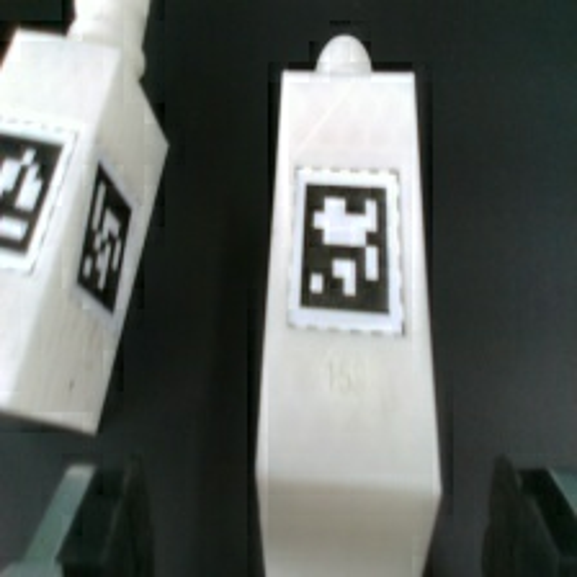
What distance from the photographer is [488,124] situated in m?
0.147

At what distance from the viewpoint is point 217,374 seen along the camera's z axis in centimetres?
12.4

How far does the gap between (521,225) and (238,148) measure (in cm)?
9.8

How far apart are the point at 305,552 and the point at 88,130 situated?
8.3 cm

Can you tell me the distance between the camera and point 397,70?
0.157m

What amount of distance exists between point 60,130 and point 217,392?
59mm

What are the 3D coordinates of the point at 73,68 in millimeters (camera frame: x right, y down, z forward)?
(-62, -35, 116)

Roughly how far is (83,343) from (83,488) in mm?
45

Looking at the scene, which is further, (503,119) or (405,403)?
(503,119)

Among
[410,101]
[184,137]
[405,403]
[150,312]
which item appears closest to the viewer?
[405,403]

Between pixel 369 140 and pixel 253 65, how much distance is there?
0.240 ft

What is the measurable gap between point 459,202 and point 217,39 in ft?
0.331

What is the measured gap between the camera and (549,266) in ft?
0.422

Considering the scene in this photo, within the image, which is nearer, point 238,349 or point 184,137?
point 238,349

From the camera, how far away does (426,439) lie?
0.263 ft

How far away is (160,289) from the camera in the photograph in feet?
0.438

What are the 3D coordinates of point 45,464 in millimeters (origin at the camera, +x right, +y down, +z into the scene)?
(-72, 30, 119)

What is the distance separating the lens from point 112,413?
0.401 ft

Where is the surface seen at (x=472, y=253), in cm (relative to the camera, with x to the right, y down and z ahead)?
(5.8, -0.5, 13.2)

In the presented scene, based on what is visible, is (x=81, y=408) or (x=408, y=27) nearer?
(x=81, y=408)

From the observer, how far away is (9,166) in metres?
0.107

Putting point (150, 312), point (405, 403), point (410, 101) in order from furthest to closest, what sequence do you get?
point (150, 312) → point (410, 101) → point (405, 403)

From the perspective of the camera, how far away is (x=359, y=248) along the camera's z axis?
0.312 ft
